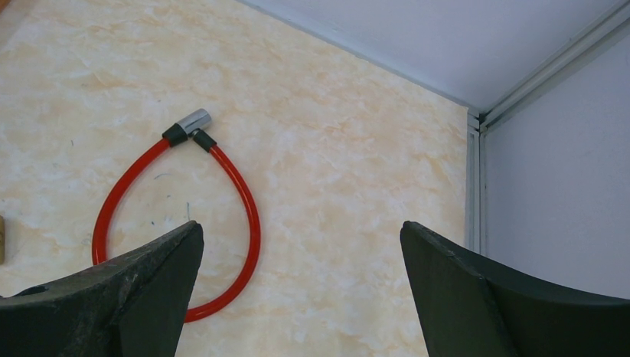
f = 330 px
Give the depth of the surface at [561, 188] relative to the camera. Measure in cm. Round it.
~46 centimetres
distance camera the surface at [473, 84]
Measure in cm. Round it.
~62 centimetres
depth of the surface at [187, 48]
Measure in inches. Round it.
~19 inches
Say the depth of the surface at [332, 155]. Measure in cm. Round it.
~48 centimetres
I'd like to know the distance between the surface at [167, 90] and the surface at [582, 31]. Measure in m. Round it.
~0.61 metres
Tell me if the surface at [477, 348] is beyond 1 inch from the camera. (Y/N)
Y
